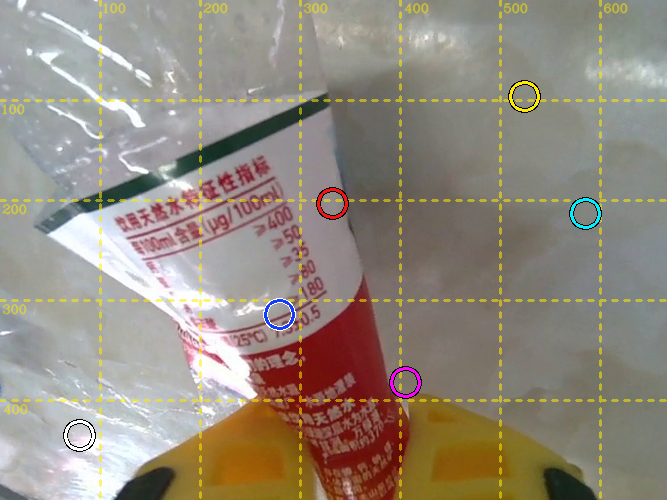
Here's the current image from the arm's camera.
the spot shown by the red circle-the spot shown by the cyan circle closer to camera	spot shown by the red circle
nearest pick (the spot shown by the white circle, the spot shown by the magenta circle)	spot shown by the magenta circle
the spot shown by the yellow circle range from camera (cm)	9
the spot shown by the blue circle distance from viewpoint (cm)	6
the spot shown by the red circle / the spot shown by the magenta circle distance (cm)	8
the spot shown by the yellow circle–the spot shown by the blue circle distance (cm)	6
